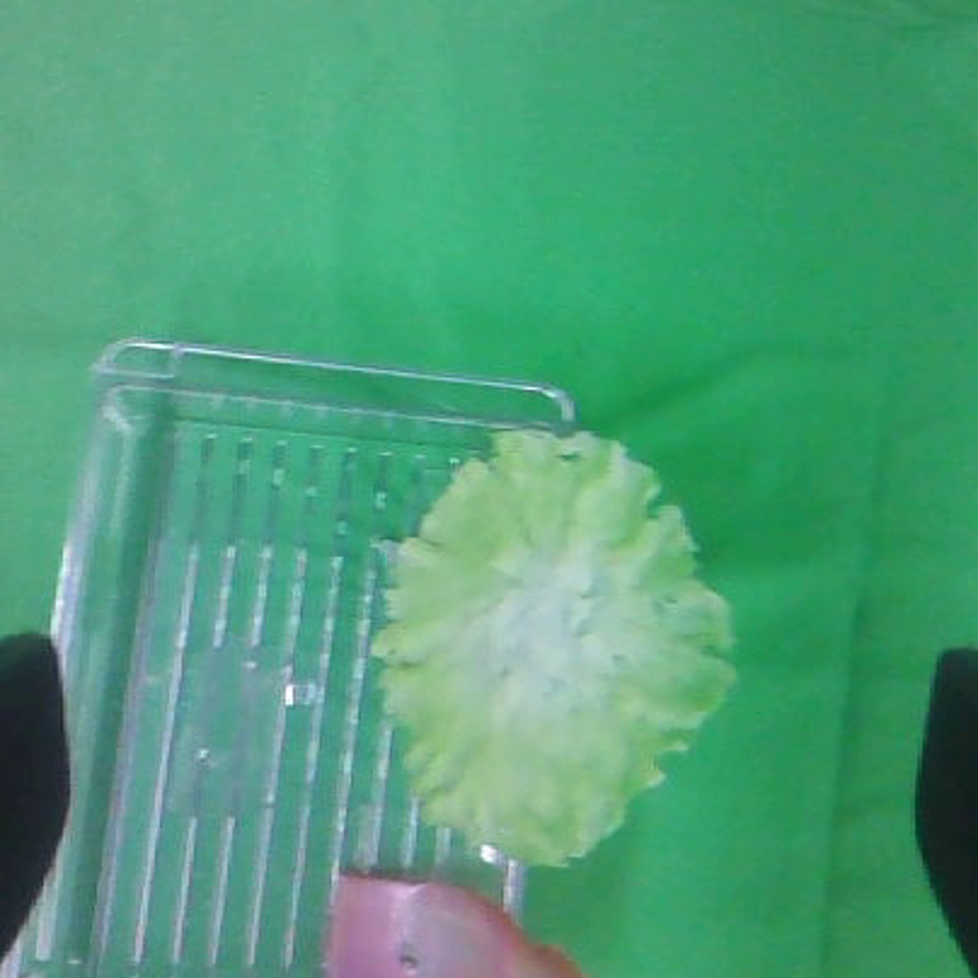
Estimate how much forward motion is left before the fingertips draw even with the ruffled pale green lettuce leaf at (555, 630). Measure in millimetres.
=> 188 millimetres
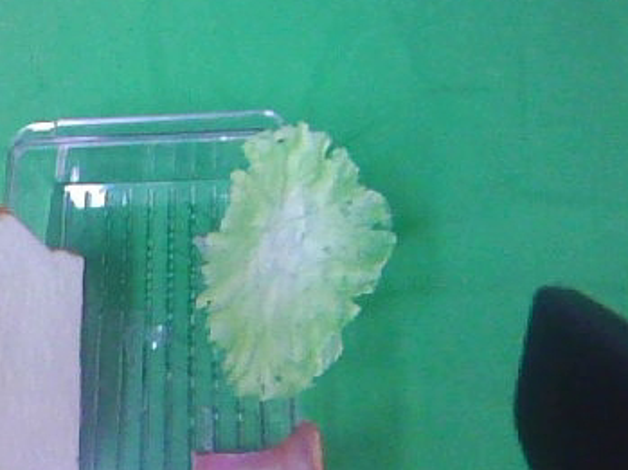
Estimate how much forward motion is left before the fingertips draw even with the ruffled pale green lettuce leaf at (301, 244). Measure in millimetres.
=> 230 millimetres
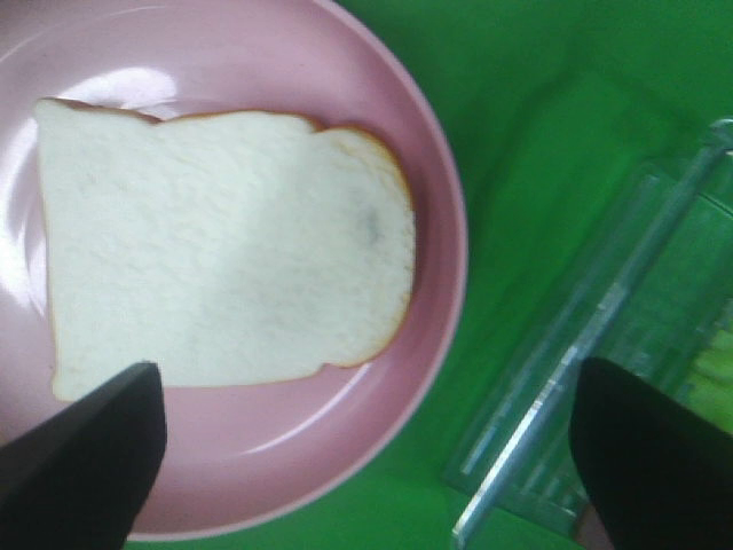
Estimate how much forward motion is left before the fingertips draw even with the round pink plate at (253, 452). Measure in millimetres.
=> 91 millimetres
